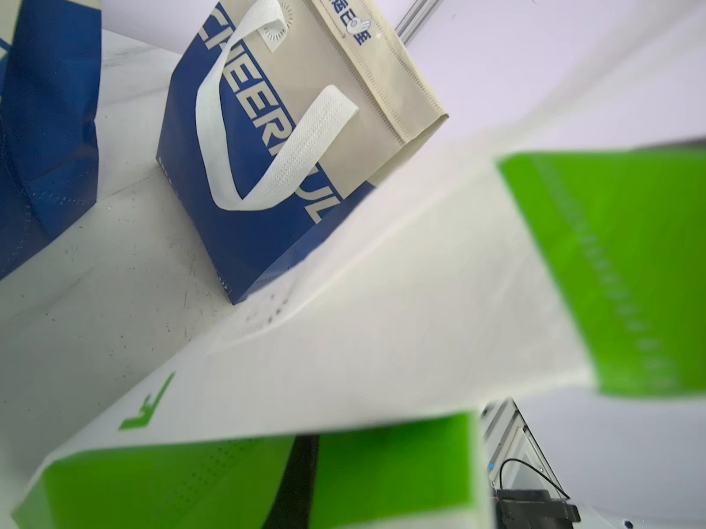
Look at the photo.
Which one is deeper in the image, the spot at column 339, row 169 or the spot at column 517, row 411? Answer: the spot at column 517, row 411
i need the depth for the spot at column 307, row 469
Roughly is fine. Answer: around 7 cm
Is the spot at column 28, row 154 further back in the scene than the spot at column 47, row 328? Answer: no
